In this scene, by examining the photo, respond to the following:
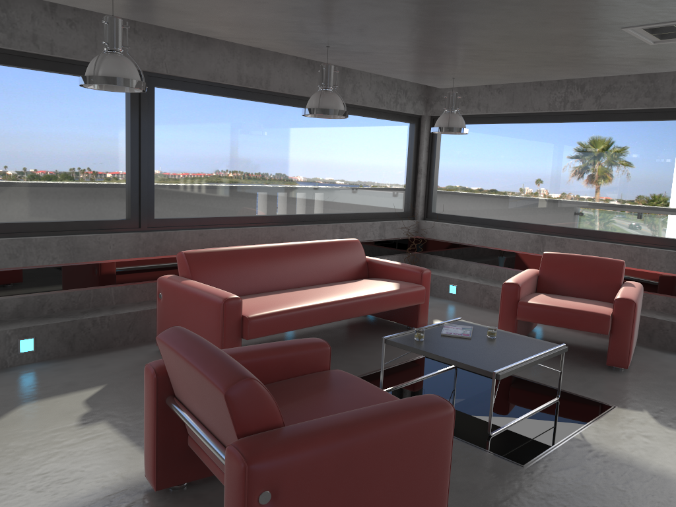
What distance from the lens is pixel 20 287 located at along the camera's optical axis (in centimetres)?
485

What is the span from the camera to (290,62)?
6.50 meters

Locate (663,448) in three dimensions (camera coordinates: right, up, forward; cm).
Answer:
(207, -124, 372)

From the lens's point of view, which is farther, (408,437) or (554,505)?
(554,505)

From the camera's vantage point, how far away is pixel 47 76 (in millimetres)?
4913

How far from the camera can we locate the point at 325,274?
6076 mm

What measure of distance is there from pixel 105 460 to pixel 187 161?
3411mm

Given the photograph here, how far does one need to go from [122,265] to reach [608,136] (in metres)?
5.49

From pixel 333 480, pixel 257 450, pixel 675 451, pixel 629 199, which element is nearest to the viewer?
pixel 257 450

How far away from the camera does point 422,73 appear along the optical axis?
19.3 ft

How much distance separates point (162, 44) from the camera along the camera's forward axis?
214 inches

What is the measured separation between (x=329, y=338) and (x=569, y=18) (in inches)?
137

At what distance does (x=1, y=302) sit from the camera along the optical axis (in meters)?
4.77

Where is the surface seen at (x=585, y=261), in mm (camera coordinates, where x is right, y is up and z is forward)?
(2541, -85, 6016)

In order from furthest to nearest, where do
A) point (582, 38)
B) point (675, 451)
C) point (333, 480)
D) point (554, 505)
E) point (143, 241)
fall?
point (143, 241) > point (582, 38) > point (675, 451) > point (554, 505) > point (333, 480)

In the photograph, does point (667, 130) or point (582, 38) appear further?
point (667, 130)

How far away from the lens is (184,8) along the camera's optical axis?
3822 mm

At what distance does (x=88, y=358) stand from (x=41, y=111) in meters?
2.10

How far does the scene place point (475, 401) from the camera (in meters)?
4.35

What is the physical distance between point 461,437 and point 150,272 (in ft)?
11.1

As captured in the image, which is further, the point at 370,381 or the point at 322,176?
the point at 322,176

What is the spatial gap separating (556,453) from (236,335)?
237 cm

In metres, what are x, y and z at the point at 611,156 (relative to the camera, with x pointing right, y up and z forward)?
(3.15, 1.11, 6.74)
